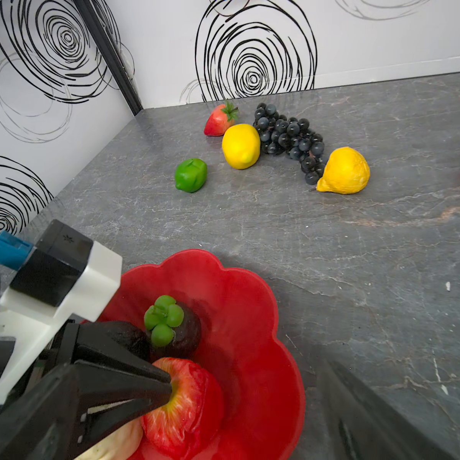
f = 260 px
Operator: If a spotlight crossed the photo starting at the left edge, would it light the yellow lemon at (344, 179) after or before lighting the centre?
Robot: after
Operator: Printed on a clear overhead transparency and flipped over, which side of the red apple would the yellow lemon show up on, left or right?
Robot: left
Operator: If the only one of the red apple and the yellow lemon left unmoved is the one nearest the lens, is the red apple left unmoved?
Robot: yes
Operator: A horizontal line sweeps down the photo from the top edge. Which of the red apple or the yellow lemon does it touch first?
Robot: the yellow lemon
